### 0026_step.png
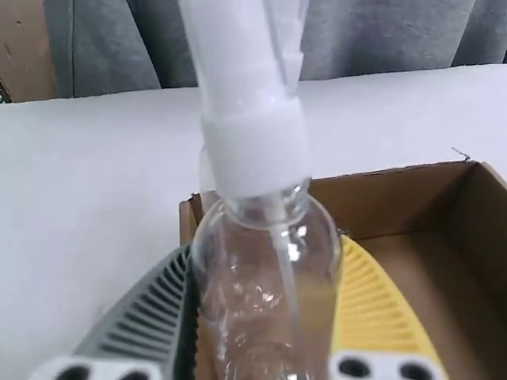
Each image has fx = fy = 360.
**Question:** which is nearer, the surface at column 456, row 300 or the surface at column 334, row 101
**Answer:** the surface at column 456, row 300

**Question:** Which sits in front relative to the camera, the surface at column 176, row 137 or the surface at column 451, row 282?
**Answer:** the surface at column 451, row 282

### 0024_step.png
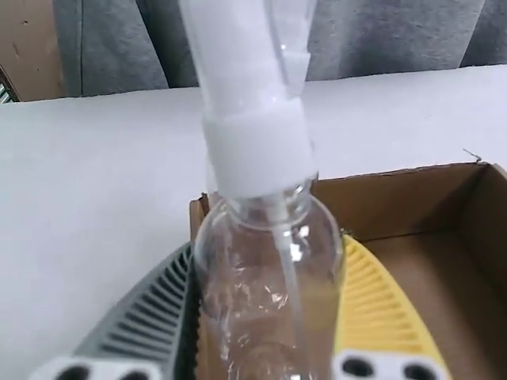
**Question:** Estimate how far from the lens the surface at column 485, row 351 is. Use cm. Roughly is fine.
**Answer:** 18cm

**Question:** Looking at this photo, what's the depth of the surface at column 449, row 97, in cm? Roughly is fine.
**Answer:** 34cm

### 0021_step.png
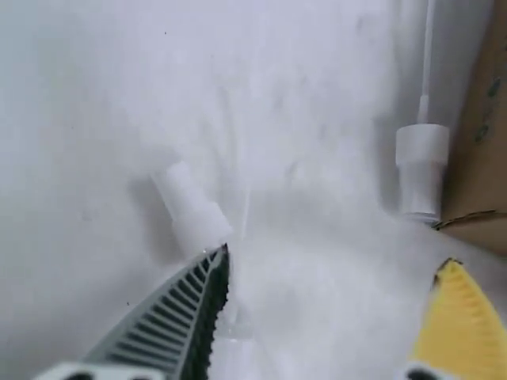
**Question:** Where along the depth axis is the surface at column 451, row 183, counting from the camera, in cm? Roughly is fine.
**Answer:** 16cm

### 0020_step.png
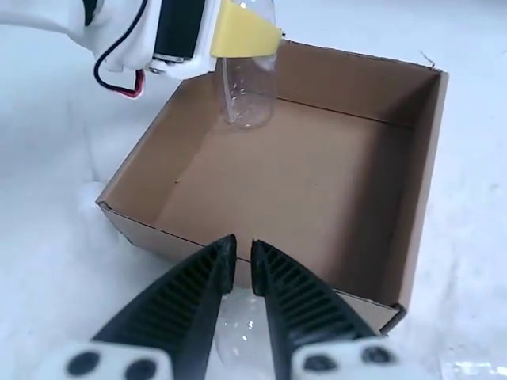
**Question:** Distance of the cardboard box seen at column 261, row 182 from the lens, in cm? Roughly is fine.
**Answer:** 25cm

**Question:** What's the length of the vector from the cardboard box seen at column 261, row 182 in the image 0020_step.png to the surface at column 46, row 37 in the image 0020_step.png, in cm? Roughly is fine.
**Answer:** 28cm

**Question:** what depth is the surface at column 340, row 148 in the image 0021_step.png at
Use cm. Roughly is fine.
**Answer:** 17cm

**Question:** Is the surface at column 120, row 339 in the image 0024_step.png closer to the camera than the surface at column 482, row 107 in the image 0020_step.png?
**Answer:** yes

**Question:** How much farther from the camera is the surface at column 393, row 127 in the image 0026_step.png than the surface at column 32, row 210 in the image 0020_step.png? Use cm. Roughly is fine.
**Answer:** 6cm

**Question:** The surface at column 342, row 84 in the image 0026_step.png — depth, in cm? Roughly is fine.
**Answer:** 36cm

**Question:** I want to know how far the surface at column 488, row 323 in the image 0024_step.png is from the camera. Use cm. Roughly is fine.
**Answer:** 19cm

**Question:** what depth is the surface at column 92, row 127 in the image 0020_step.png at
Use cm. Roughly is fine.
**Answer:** 29cm

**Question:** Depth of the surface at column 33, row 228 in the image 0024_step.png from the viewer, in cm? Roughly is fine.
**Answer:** 25cm

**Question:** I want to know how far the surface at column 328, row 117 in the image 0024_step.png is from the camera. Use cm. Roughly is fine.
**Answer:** 32cm

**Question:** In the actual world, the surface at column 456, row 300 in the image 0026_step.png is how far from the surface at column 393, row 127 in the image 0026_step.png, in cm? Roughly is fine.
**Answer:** 16cm

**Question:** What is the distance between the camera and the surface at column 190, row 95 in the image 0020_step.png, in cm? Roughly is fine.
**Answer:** 24cm

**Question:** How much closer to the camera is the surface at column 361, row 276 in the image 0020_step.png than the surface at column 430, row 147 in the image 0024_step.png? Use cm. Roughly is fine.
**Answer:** 8cm

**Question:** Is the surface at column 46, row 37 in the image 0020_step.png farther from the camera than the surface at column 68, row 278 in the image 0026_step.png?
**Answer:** yes

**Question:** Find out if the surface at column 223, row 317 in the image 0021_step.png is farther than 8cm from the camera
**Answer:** yes

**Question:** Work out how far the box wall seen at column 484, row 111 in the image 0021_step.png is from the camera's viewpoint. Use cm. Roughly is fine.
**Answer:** 16cm

